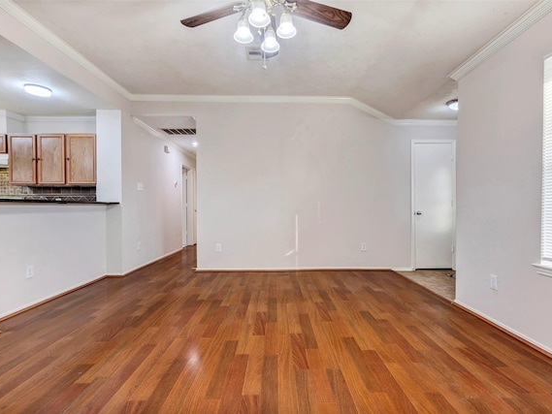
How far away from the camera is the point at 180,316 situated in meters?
2.35

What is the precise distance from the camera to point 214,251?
395cm

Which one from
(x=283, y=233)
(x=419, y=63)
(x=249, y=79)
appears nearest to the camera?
(x=419, y=63)

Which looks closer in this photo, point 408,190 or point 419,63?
point 419,63

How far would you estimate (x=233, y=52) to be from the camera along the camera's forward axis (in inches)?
106

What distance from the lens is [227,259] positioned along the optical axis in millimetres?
3949

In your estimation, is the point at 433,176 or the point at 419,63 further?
the point at 433,176

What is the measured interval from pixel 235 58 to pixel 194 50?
422 millimetres

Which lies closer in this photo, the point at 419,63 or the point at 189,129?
the point at 419,63

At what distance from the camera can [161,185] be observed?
196 inches

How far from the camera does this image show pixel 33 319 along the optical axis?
2302 millimetres

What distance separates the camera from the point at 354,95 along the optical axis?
3.71 m

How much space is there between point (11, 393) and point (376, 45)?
12.1ft

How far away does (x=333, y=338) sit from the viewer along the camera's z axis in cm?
192

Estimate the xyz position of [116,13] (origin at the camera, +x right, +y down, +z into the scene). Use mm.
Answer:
(-1328, -1621, 2161)

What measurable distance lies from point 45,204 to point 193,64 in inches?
84.8

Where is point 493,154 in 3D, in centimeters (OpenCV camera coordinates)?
(191, -46, 221)

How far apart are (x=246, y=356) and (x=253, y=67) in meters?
2.91

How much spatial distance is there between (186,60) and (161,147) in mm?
2501

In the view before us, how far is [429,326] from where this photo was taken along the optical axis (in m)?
2.12

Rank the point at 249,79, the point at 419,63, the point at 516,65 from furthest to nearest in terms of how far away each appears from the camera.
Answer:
1. the point at 249,79
2. the point at 419,63
3. the point at 516,65

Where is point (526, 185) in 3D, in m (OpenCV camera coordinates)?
(1.91, -0.16, 1.92)

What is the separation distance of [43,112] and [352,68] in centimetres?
465
